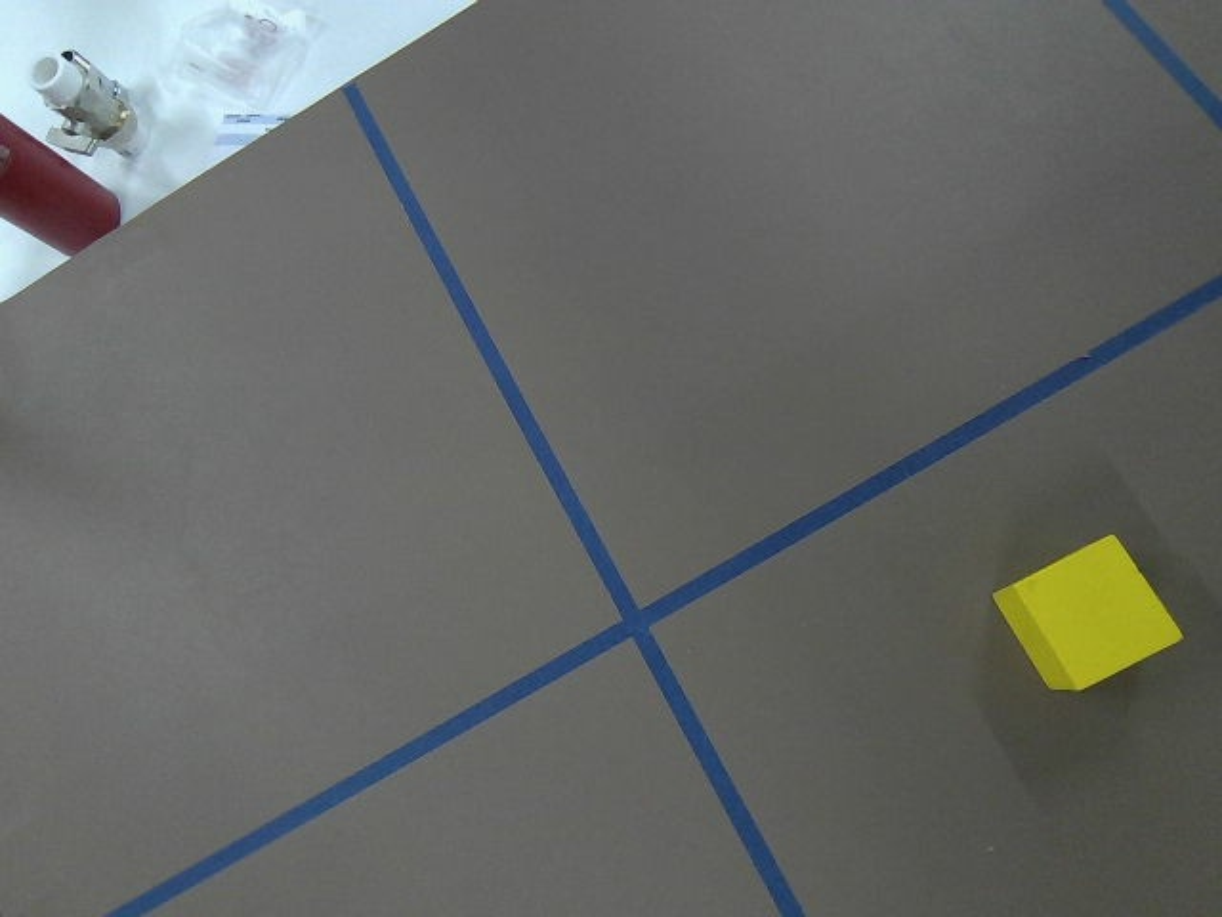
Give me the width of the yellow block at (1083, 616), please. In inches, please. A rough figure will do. roughly 2 in
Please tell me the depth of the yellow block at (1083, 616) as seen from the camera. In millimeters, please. roughly 382 mm
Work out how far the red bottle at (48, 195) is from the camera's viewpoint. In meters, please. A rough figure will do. roughly 0.66 m
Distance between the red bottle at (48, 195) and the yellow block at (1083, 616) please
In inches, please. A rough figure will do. roughly 29 in
